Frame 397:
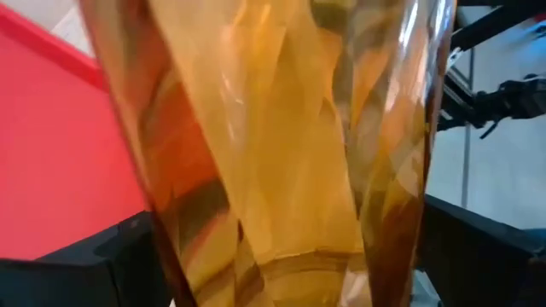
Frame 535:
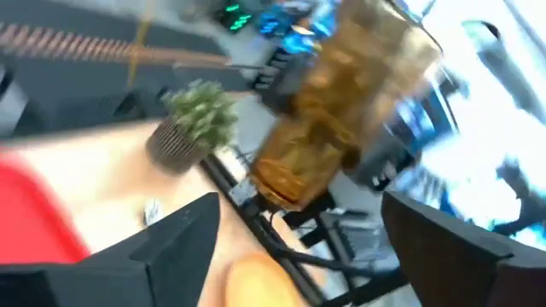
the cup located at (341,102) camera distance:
196 millimetres
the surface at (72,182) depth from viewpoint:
496 millimetres
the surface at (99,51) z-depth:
2040 millimetres
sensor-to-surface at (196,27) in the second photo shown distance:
3851 millimetres
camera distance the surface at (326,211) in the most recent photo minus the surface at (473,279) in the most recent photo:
1062 millimetres
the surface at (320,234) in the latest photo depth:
1061 millimetres
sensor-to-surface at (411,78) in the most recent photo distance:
187 millimetres
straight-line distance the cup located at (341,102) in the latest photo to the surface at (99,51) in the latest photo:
2408 millimetres
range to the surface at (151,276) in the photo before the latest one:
75 millimetres
